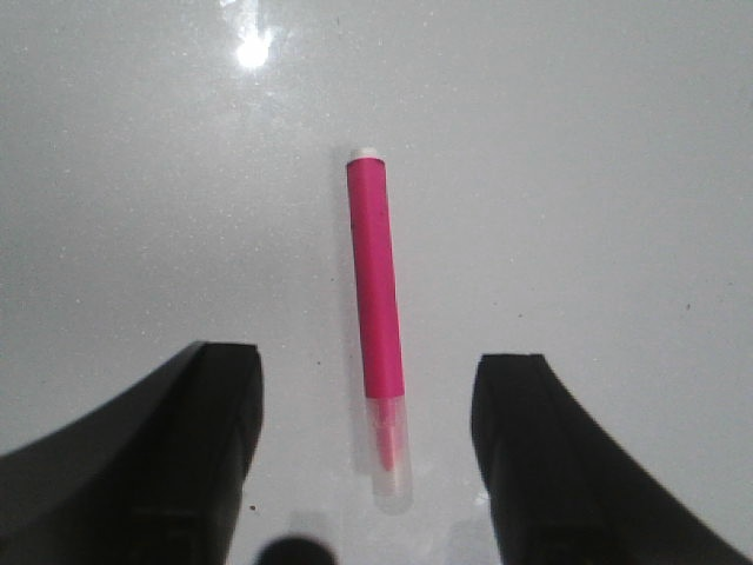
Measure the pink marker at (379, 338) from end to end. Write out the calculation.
Physical size ~ 13.5 cm
Endpoints: (363, 148), (393, 493)
Apparent size = sqrt((393 - 363)**2 + (493 - 148)**2) = 346 px
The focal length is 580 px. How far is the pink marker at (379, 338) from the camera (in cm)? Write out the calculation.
Depth = focal length * physical size / apparent size = 580 * 13.5 / 346 = 22.6 cm
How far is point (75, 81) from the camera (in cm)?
23.4
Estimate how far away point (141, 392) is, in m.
0.091
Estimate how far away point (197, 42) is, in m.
0.241
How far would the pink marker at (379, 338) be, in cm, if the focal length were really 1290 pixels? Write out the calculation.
Depth = focal length * physical size / apparent size = 1290 * 13.5 / 346 = 50.3 cm
